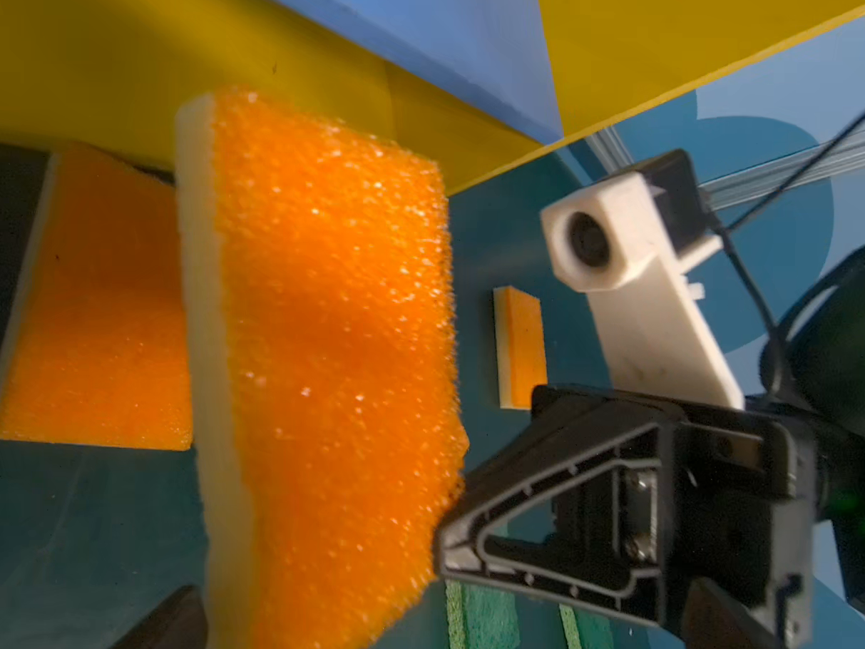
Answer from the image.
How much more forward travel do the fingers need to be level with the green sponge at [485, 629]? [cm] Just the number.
17.6
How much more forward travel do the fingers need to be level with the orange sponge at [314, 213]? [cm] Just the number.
4.9
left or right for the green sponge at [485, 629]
right
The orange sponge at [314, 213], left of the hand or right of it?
left
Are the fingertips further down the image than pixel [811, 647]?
no
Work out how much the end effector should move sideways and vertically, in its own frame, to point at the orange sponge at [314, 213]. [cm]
left 2.9, up 6.1
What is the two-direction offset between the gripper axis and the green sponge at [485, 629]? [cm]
right 3.6, down 27.3
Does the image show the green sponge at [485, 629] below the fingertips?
yes
